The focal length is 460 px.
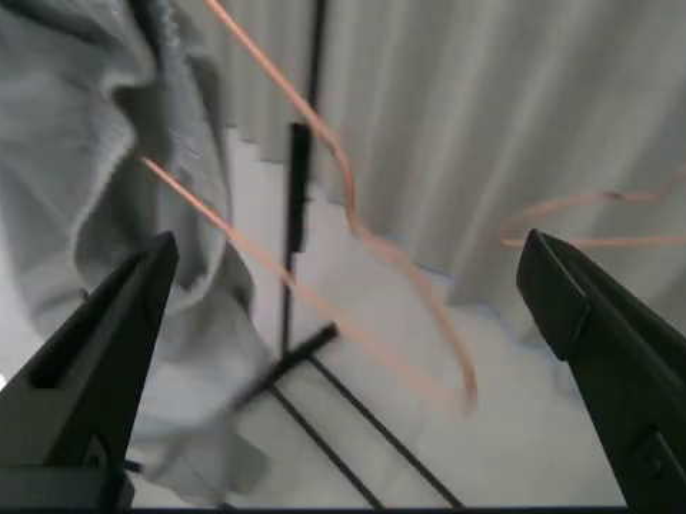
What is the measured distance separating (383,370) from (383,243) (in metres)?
0.520

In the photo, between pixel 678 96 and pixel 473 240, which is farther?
pixel 473 240

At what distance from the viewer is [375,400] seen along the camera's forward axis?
121.3 cm

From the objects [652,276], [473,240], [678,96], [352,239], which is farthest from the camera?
[352,239]

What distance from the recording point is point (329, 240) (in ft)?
5.344

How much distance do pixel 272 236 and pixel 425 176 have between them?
1.808ft

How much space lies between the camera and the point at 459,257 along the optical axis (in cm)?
143.0

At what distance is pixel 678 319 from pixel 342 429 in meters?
0.803

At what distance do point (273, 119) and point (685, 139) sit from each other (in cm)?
128.4

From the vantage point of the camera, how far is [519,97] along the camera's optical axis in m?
1.125

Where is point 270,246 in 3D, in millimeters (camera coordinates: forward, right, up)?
(1563, -247, 38)

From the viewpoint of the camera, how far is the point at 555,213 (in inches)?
46.81

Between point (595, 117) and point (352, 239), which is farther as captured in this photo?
point (352, 239)

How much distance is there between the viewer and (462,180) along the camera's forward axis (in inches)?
52.57

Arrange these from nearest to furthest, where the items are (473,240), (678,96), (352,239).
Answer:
(678,96) → (473,240) → (352,239)

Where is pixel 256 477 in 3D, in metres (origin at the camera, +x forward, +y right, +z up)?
(1.032, -0.197, -0.500)

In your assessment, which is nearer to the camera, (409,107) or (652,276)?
(652,276)

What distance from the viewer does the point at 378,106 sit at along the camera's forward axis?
138.8 centimetres

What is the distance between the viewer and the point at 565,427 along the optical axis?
1.253 metres

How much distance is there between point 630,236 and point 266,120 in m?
1.277

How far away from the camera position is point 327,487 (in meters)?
1.045

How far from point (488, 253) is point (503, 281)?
11.5 cm

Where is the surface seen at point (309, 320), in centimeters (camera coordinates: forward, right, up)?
(137.1, -10.2, -18.7)
